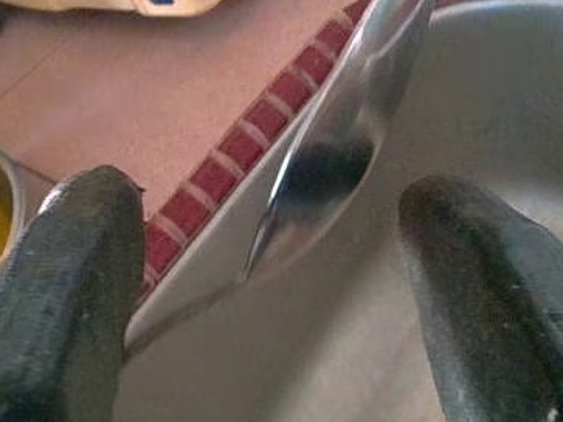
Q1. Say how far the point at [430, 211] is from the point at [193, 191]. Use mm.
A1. 179 millimetres

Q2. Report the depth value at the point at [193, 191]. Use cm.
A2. 26.3 centimetres

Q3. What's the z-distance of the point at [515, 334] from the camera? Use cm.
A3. 6.8 centimetres

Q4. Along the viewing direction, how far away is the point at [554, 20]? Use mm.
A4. 270 millimetres

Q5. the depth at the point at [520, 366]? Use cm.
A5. 6.7 centimetres

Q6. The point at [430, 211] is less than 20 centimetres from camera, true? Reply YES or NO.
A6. YES

